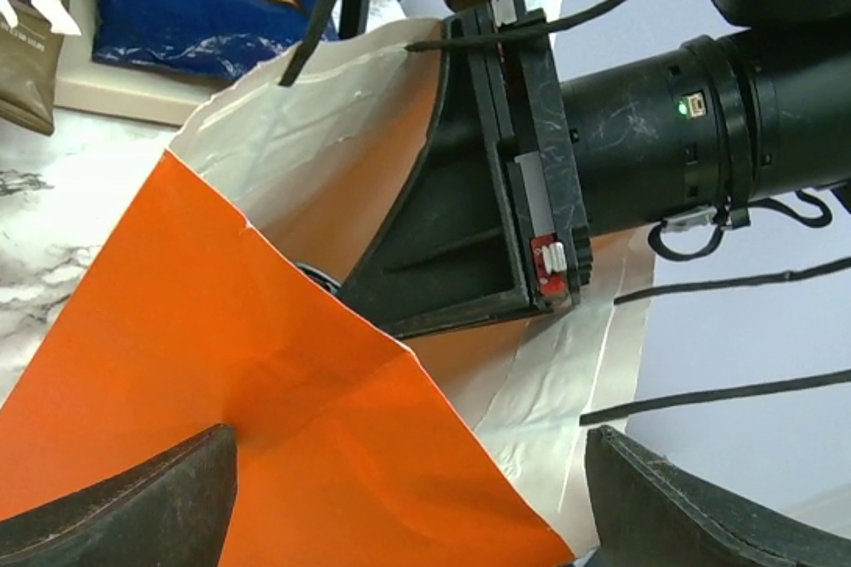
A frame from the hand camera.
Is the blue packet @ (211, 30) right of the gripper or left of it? Pretty sure it's left.
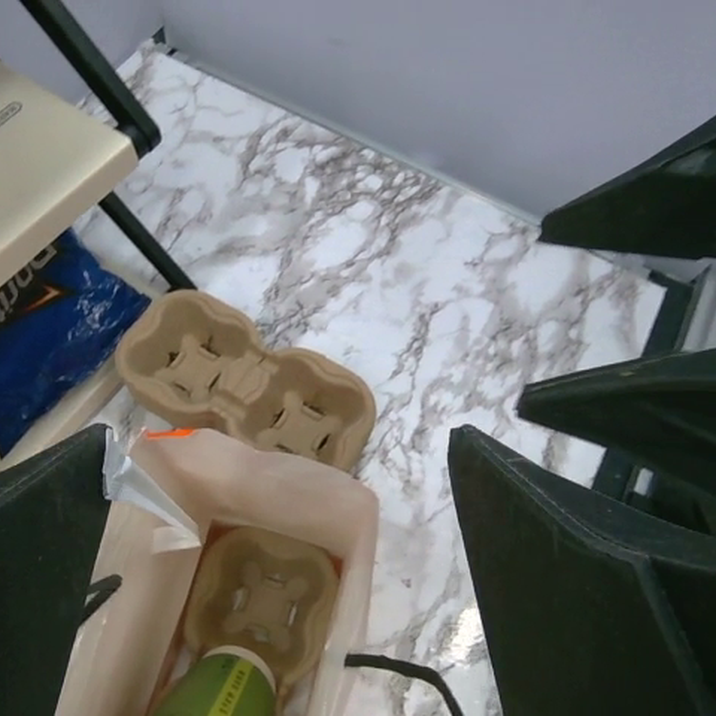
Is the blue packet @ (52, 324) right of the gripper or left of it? Pretty sure it's left.
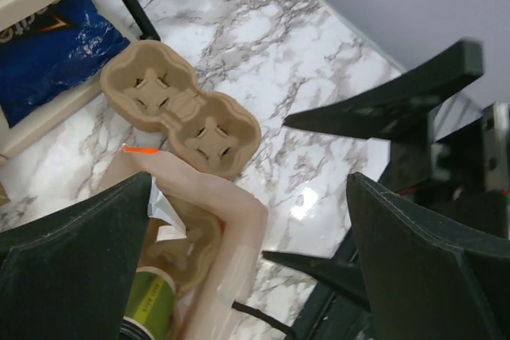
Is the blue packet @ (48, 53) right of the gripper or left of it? Pretty sure it's left.
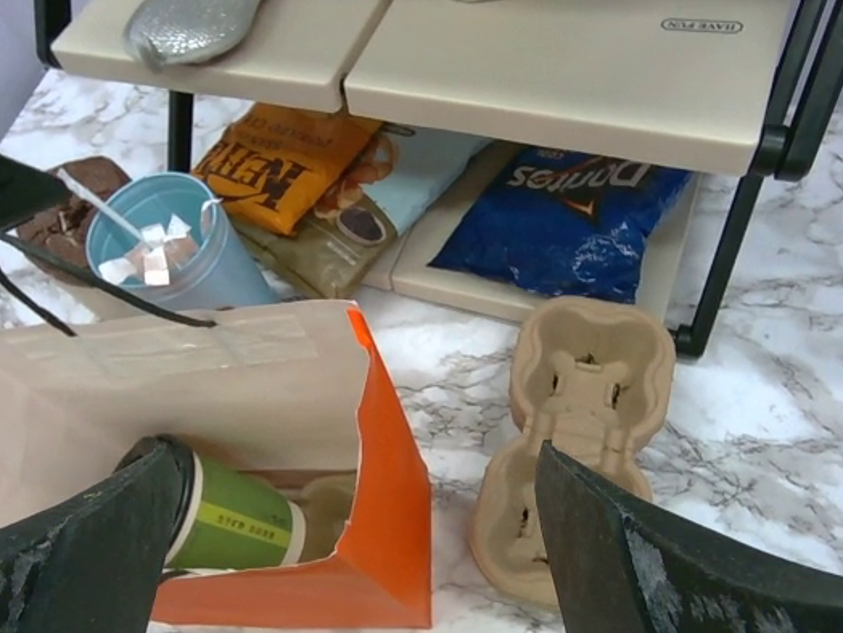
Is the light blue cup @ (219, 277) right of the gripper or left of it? Pretty sure it's left.
